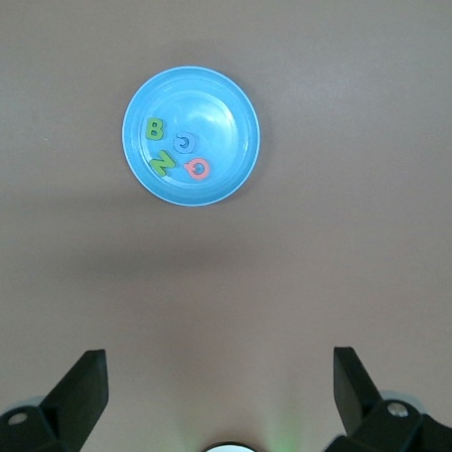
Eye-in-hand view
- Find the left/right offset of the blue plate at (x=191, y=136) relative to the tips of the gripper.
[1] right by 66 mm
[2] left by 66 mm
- 2
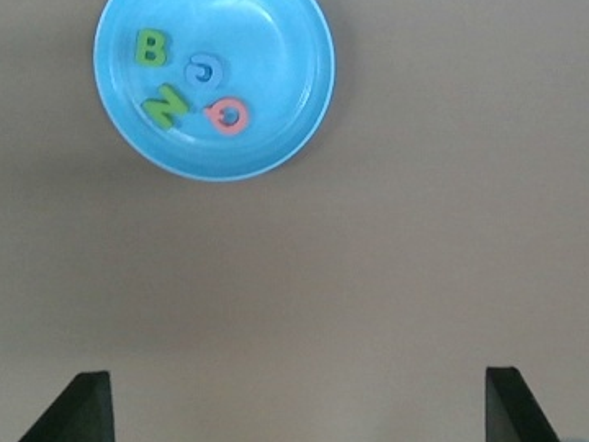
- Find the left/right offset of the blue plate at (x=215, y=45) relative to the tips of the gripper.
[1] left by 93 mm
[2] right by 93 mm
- 1
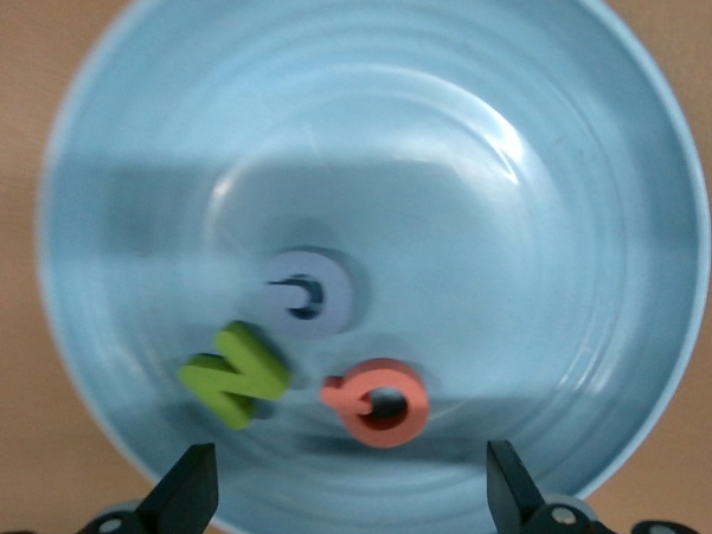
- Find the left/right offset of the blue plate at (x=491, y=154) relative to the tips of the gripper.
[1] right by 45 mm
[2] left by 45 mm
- 1
